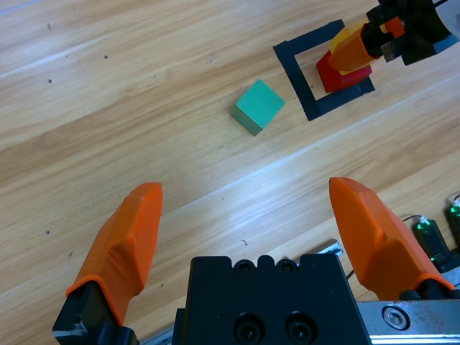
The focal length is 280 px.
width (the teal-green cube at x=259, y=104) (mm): 50
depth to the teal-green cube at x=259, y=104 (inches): 11.8
